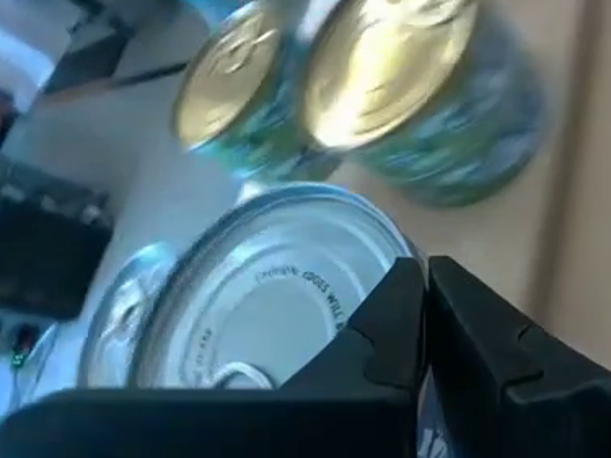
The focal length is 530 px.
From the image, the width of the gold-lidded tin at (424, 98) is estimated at 6.9 cm.
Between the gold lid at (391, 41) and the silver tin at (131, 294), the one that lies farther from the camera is the silver tin.
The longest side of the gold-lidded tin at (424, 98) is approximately 10.0 cm.
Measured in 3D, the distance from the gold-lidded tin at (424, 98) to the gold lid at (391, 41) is 3.4 cm.
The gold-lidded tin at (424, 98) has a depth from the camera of 17.1 cm.
